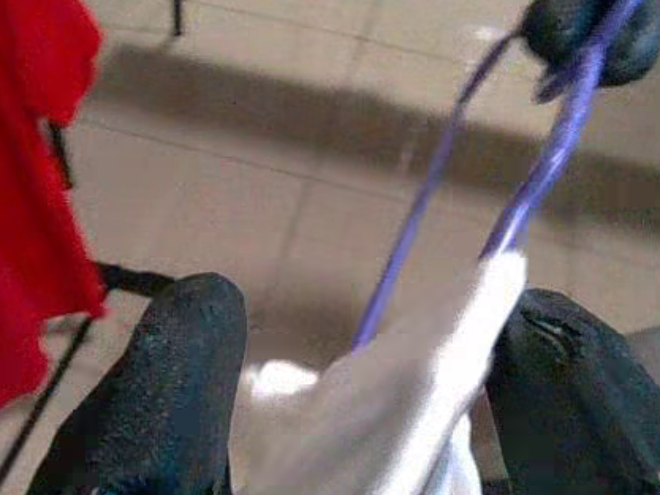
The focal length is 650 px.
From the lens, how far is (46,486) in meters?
0.059

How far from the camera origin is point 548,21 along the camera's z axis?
155mm

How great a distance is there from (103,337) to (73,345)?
4.9 cm

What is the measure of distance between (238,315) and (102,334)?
1044 millimetres

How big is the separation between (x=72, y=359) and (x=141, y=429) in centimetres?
105.6

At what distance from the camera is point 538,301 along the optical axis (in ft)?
0.296

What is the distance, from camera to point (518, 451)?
8.3 centimetres

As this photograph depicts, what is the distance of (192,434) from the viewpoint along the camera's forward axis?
0.064 metres

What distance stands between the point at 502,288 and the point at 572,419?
2.3 cm

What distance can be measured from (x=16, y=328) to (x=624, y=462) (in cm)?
78.9

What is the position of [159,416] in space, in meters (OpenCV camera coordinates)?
(-0.017, 0.017, 0.063)

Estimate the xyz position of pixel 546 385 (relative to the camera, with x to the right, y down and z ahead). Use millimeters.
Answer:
(26, 17, 78)

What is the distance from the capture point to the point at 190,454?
2.49 inches

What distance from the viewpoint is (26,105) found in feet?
2.184

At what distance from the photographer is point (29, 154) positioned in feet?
2.366

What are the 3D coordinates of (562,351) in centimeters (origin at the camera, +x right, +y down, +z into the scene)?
(2.8, 1.3, 7.8)

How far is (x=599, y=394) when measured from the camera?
0.070 metres
